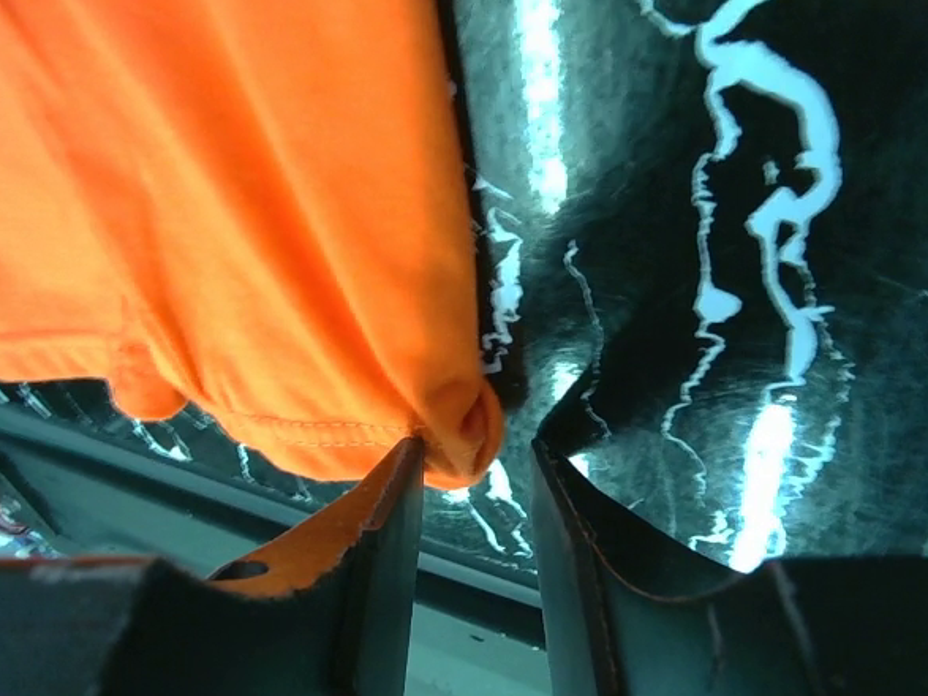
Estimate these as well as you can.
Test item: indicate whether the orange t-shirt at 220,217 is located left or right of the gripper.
Left.
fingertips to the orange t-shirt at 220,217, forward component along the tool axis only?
2.7 cm.
